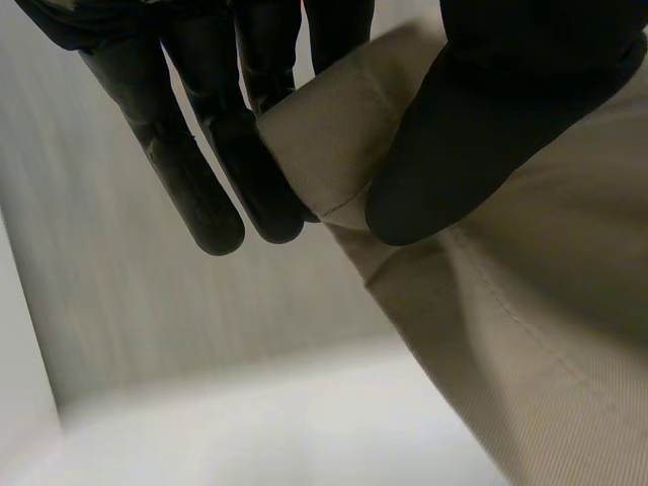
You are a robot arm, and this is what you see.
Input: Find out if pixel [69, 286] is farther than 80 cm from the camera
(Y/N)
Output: N
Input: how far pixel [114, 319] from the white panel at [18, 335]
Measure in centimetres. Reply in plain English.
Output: 11.4 cm or so.
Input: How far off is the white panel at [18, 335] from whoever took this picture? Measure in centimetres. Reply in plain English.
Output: It's roughly 52.3 cm from the lens.
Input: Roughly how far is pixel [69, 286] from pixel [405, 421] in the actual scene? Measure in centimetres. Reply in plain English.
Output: Roughly 49.3 cm in a straight line.
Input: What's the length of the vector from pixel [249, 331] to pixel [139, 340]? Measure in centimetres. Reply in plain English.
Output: Looks like 16.3 cm.
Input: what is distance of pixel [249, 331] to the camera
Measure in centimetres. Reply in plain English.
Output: It's about 60.3 cm away.
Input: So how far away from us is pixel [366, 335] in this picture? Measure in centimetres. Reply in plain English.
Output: 62.4 cm or so.
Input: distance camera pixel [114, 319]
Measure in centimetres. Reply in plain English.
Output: The depth is 57.9 cm.
